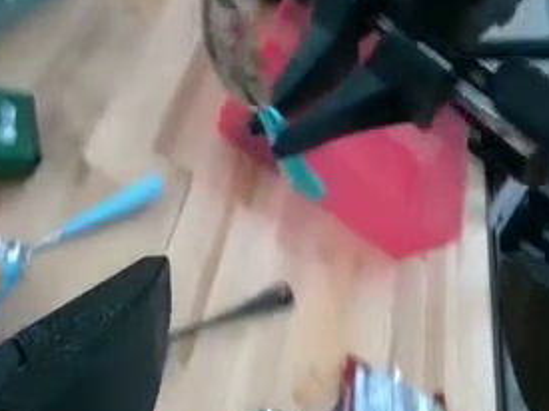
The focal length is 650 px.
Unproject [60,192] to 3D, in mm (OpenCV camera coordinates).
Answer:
(-151, -10, 460)

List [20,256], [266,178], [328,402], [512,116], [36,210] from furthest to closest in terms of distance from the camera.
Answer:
1. [266,178]
2. [328,402]
3. [36,210]
4. [20,256]
5. [512,116]

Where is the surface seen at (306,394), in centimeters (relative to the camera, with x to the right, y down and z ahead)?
(2.5, 14.4, 50.7)

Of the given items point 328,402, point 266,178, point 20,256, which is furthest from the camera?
point 266,178

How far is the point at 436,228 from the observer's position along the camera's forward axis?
60.9 cm

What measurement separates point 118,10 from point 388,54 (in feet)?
1.220

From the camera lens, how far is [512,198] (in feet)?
2.607

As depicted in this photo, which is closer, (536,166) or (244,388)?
(536,166)

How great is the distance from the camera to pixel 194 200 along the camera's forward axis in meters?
0.529

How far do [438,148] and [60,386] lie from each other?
68.3 centimetres

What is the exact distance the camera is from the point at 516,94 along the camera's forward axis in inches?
10.19

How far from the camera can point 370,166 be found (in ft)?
2.200

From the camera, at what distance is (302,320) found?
53.8 centimetres

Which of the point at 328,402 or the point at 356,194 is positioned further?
the point at 356,194

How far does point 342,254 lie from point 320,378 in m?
0.126

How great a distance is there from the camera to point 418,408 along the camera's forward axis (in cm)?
52.2

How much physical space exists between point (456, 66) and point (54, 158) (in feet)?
1.010

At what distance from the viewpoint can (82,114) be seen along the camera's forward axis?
50.2 cm

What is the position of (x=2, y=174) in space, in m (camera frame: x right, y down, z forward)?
(-0.179, -0.021, 0.428)

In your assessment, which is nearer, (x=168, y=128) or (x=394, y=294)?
(x=168, y=128)

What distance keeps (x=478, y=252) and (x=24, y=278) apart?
50.8cm

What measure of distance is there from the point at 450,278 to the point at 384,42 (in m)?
0.454

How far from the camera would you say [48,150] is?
47.0 centimetres
